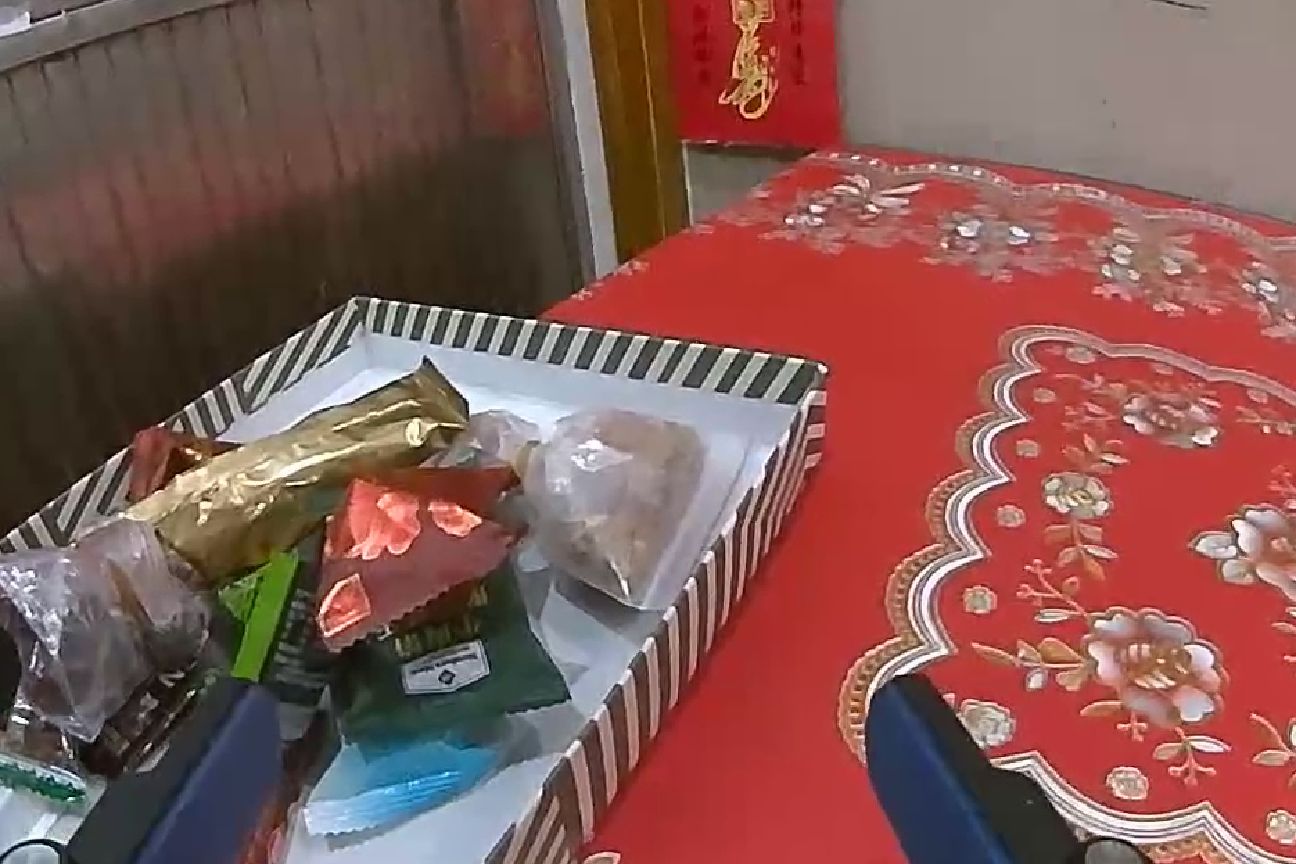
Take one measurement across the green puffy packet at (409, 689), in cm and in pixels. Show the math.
Actual span ≈ 5.1 cm
Endpoints: (340, 722), (534, 632)
Span in the image = √((534 - 340)² + (722 - 632)²) = 214 px
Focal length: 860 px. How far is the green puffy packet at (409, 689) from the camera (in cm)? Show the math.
Distance from the camera = focal length · actual span / span in the image = 860 · 5.1 / 214 = 20.5 cm
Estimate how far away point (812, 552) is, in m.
0.263
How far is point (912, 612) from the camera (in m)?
0.234
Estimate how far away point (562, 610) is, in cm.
25.2
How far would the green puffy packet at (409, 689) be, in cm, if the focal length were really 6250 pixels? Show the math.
Distance from the camera = focal length · actual span / span in the image = 6250 · 5.1 / 214 = 148.9 cm
